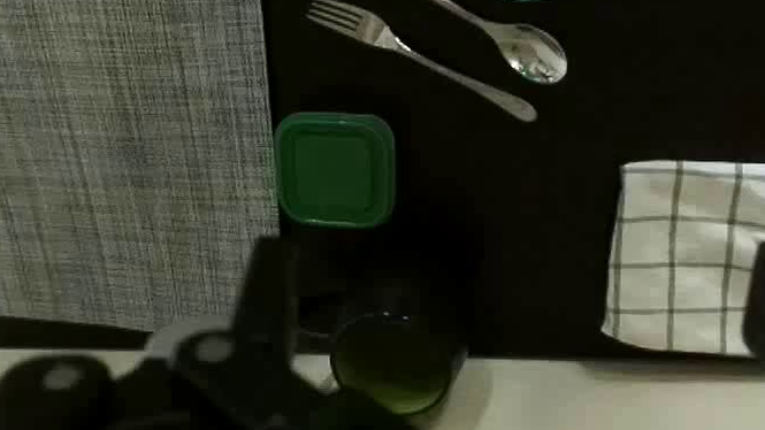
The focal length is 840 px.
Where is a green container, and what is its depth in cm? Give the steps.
Position in the image: (333, 146)
Edge pixels: (276, 170), (394, 170)
Apparent size = 394 - 276 = 118 px
True size ≈ 8.9 cm
Distance from the camera = focal length · true size / apparent size = 840 · 8.9 / 118 = 63.4 cm
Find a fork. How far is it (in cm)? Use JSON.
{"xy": [333, 14], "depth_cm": 61.2}
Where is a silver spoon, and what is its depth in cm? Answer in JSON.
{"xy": [532, 52], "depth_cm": 58.8}
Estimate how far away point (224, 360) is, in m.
0.112
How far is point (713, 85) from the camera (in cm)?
57.8
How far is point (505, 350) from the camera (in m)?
0.700
